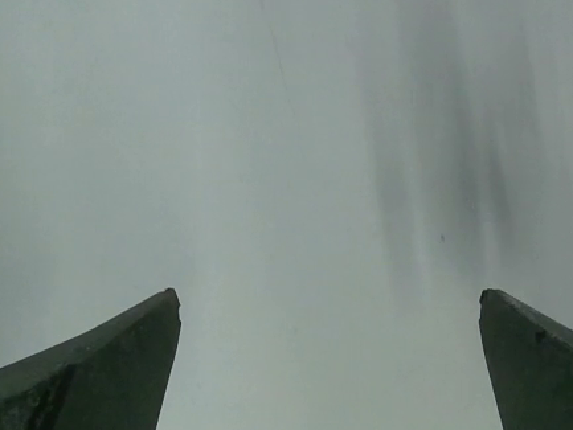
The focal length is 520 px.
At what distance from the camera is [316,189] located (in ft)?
1.224

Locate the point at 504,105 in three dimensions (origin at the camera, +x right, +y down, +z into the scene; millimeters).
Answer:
(210, -106, 484)

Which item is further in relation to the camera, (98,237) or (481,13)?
(481,13)

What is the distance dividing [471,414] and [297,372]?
17.6 centimetres

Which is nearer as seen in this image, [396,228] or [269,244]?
[269,244]

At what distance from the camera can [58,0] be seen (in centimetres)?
30.8

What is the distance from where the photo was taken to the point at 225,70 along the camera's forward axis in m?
0.352

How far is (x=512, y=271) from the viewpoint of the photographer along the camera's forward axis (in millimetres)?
462

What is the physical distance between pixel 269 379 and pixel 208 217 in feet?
0.369

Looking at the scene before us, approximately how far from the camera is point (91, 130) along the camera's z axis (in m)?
0.307

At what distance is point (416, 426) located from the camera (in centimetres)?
38.9

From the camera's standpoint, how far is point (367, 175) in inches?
15.60

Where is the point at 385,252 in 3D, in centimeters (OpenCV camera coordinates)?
(7.7, 2.9, 39.6)

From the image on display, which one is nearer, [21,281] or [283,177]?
[21,281]

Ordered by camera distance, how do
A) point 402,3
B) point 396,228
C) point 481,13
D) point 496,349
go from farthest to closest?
point 481,13, point 402,3, point 396,228, point 496,349

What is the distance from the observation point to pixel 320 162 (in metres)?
0.378

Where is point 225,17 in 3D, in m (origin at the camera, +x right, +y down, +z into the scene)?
(-0.040, -0.132, 0.357)

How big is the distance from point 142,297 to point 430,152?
10.24 inches

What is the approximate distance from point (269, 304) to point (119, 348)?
23.8cm

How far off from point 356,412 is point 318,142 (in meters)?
0.198

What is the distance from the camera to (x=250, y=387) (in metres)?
0.330

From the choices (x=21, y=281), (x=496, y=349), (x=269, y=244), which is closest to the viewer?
(x=496, y=349)

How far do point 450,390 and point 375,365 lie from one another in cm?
8.2
